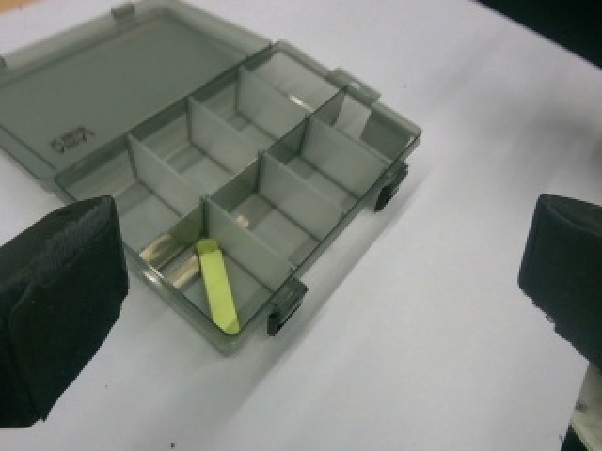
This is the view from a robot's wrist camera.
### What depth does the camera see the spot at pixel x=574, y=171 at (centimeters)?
36.2 cm

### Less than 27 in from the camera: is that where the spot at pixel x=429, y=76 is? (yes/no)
yes

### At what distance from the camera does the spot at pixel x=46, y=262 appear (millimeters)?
62 mm

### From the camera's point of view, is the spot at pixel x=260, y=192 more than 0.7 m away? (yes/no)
no

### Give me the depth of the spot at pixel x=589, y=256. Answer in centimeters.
7.1 cm

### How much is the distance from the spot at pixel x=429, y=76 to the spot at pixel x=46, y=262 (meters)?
0.403 m

